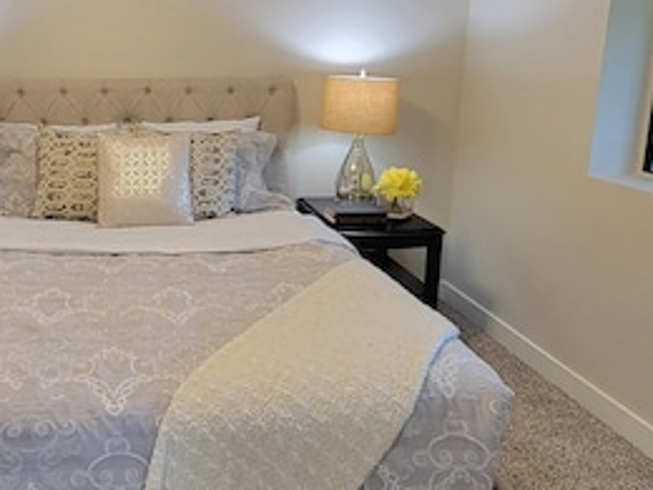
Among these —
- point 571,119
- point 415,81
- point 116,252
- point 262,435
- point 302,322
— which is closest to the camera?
point 262,435

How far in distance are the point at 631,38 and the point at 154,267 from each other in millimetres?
2041

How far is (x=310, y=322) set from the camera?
1795 mm

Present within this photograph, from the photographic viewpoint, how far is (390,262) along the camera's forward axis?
3.42m

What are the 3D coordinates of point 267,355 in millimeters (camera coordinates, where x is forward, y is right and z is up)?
(1605, -163, -266)

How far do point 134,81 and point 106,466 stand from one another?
215cm

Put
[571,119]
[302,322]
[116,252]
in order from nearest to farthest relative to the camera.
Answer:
1. [302,322]
2. [116,252]
3. [571,119]

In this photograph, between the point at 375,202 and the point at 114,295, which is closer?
the point at 114,295

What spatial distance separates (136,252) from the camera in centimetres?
226

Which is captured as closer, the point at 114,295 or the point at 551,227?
the point at 114,295

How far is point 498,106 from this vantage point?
11.1 ft

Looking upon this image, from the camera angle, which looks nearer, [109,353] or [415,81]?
[109,353]

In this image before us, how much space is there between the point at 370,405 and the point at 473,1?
8.54 ft

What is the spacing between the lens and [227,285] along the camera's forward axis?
206cm

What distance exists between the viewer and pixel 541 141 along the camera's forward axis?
3106 mm

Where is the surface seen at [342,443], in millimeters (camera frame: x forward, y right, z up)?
(1504, 9, -426)

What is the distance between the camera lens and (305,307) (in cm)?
189

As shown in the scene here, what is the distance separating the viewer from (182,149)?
265 cm

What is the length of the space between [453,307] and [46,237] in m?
2.28

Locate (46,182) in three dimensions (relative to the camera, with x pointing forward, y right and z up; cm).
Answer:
(254, -122, 26)

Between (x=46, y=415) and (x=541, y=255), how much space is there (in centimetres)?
240

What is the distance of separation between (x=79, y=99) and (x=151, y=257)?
1190 millimetres

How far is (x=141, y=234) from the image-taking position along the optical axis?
8.03 ft
